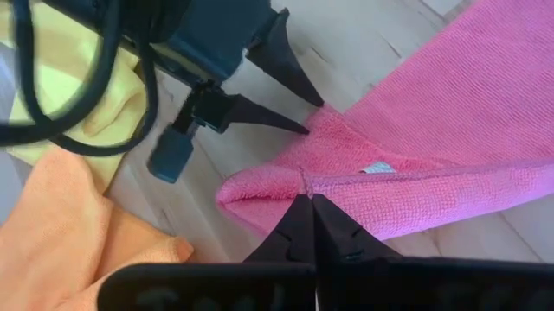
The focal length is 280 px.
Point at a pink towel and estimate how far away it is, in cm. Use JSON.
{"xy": [453, 121], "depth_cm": 20.5}
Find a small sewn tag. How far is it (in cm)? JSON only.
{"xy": [379, 167], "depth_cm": 20.8}
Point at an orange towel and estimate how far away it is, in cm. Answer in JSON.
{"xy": [72, 238], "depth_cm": 27.7}
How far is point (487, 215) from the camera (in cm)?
19.4
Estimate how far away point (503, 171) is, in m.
0.18
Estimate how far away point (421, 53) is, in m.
0.22
